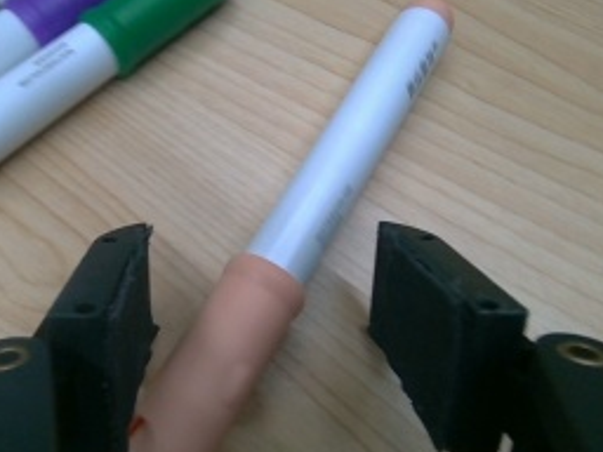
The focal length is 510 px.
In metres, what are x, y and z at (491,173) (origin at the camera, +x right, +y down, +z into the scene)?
(0.046, -0.013, 0.136)

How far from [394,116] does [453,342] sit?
68 millimetres

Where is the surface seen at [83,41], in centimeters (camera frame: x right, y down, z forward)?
(-5.1, -4.4, 11.4)

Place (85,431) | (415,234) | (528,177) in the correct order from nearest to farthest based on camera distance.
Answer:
(85,431)
(415,234)
(528,177)

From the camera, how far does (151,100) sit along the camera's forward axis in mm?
128

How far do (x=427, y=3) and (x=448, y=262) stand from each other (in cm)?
8.9

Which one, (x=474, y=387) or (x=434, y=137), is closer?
(x=474, y=387)

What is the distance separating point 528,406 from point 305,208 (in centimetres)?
5.4

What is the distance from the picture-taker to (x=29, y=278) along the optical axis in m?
0.104

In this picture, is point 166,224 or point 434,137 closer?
point 166,224

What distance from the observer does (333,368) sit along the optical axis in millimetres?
109

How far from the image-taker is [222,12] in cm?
14.4

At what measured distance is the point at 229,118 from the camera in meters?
0.130

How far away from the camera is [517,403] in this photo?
7.1 centimetres

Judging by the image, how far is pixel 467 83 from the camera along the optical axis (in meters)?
0.147

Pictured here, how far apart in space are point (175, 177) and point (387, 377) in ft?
0.214

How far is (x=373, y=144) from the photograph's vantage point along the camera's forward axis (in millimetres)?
120

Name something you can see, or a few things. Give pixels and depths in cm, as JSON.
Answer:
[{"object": "peach-capped white marker pen", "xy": [312, 227], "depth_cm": 10.7}]
